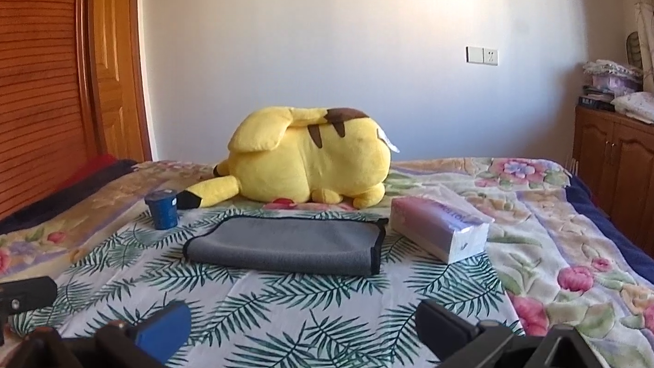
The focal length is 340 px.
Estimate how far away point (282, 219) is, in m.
0.641
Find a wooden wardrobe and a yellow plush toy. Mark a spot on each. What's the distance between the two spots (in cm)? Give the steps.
Wooden wardrobe: pixel (21, 110), depth ≈ 64.8 cm
Yellow plush toy: pixel (324, 155), depth ≈ 75.9 cm
Difference across the image ≈ 82.3 cm
Depth difference = 75.9 − 64.8 = 11.1 cm
Straight-line distance = √(difference across the image² + depth difference²) = √(82.3² + 11.1²) = 83.0 cm
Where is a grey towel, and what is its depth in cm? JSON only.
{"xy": [306, 245], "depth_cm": 52.8}
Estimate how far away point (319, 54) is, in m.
1.610
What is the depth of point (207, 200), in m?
0.747
